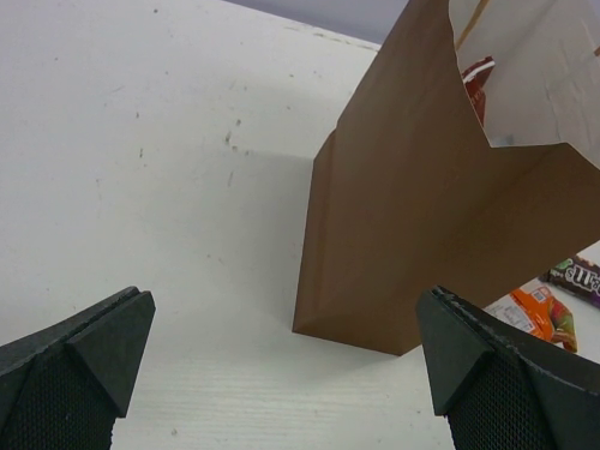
Relative to the camera, the surface at [317, 196] sits at a depth of 47.3 centimeters.
Of the surface at [222, 108] and the surface at [519, 171], the one farther from the camera is the surface at [222, 108].
The surface at [364, 431] lies at roughly 40.1 centimeters from the camera.
Between the surface at [515, 141] and the surface at [117, 149], the more distant from the lens is the surface at [117, 149].
